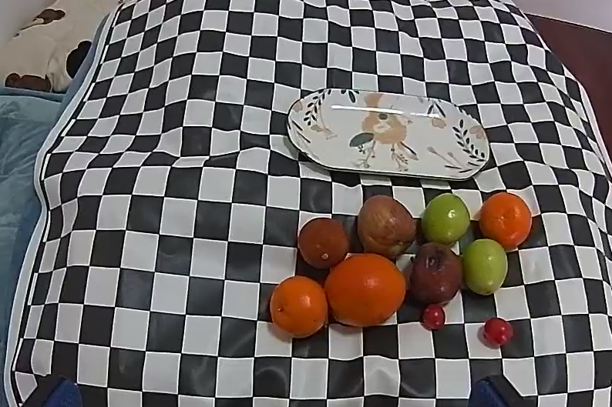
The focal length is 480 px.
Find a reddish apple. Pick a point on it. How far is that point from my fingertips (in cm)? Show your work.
Where the fingertips would meet: pixel (274, 373), depth ≈ 13.1 cm
Reddish apple: pixel (385, 225), depth ≈ 49.9 cm
Forward = object depth − fingertip depth = 49.9 − 13.1 = 36.8 cm
Right of the fingertips ≈ 11.8 cm
Down from the fingertips ≈ -6.0 cm
Total distance = √(forward² + right² + down²) = √(36.8² + 11.8² + (-6.0)²) = 39.1 cm
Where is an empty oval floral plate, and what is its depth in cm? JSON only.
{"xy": [388, 133], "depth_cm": 63.3}
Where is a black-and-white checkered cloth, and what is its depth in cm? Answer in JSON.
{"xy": [192, 195], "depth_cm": 54.0}
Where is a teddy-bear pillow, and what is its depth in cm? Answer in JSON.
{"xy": [84, 2], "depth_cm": 120.6}
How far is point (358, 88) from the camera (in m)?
0.666
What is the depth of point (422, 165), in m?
0.601
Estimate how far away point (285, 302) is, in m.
0.484
